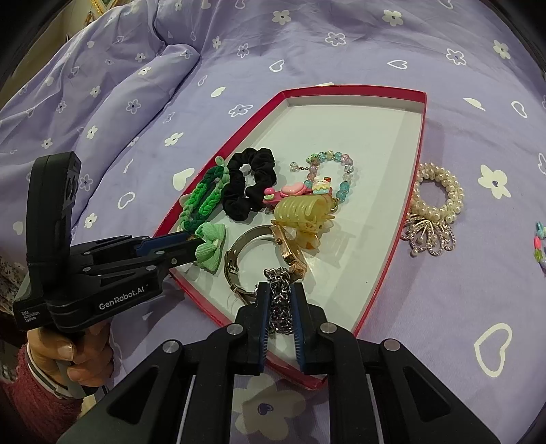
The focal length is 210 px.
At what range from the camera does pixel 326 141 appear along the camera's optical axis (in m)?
0.20

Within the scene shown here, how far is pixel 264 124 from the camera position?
26.1 cm

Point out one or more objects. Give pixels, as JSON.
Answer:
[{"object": "silver chain", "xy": [280, 293]}, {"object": "lilac sheet", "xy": [340, 44]}]

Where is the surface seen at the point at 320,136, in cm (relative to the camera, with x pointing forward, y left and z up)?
(21.2, -4.8, 10.8)

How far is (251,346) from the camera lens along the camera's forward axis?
0.238 ft

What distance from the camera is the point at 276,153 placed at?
224 mm

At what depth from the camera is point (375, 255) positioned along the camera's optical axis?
0.414 feet

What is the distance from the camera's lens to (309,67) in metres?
0.29

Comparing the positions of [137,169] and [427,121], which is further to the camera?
[137,169]

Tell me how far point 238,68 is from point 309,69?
0.656ft

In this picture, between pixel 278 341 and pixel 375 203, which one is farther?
pixel 375 203

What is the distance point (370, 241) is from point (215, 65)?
60.3 centimetres

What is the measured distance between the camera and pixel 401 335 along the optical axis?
0.10 meters

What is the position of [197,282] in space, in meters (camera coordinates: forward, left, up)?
(0.172, 0.070, -0.043)

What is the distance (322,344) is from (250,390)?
58mm

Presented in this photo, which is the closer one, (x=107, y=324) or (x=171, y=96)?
(x=107, y=324)

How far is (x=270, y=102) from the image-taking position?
259 millimetres

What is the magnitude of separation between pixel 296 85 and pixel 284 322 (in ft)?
1.16
